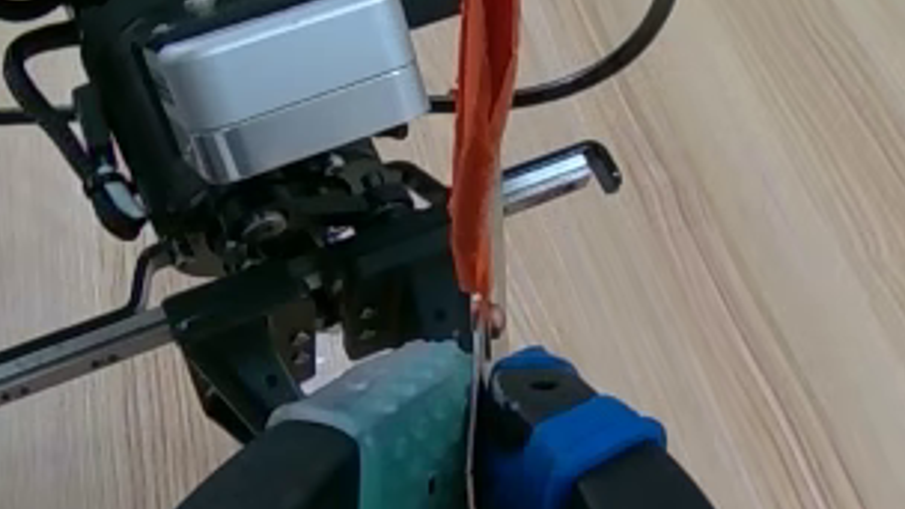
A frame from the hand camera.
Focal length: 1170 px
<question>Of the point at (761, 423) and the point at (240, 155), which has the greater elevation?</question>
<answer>point at (240, 155)</answer>
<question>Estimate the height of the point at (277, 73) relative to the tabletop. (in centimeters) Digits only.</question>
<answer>25.8</answer>
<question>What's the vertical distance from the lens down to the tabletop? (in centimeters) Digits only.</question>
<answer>39.2</answer>
